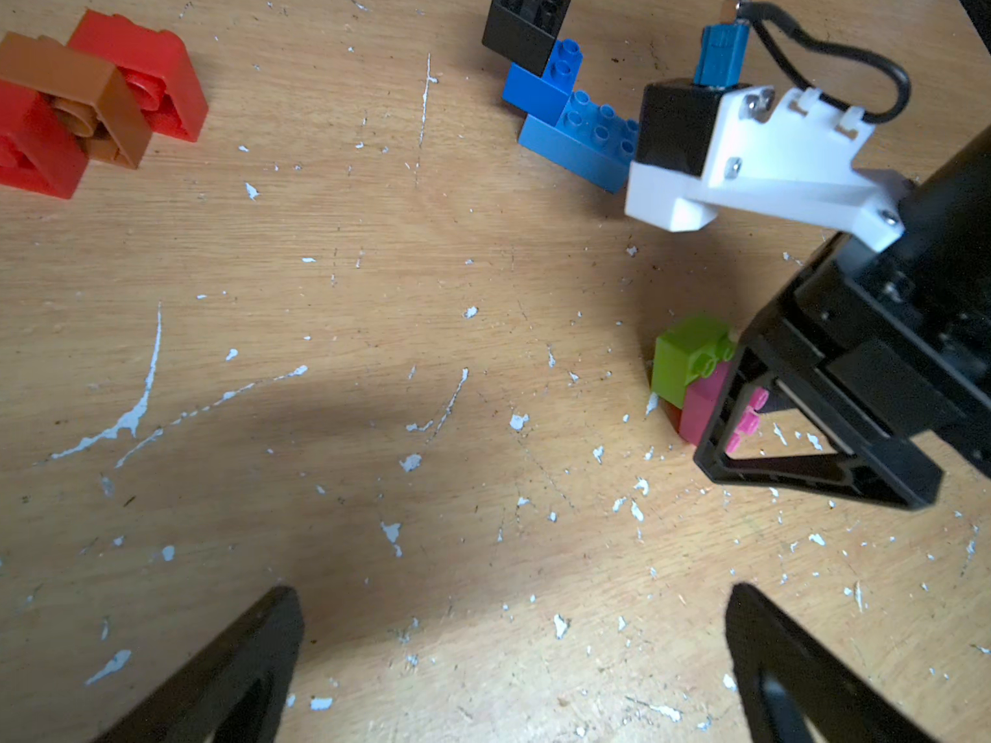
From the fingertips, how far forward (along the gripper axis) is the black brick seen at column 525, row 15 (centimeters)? 17.3 cm
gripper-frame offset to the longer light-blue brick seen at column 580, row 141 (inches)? right by 1.6 in, then up by 3.1 in, then forward by 7.6 in
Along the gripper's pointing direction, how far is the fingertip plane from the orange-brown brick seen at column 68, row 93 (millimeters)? 111 mm
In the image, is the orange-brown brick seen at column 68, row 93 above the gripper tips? yep
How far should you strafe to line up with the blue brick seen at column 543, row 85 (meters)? right by 0.020 m
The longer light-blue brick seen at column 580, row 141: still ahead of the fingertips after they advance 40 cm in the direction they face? nope
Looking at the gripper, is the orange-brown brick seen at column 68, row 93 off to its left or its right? left
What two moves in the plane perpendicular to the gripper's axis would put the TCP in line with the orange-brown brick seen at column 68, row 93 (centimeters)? left by 15.0 cm, then up by 9.7 cm
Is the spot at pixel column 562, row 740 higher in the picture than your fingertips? nope
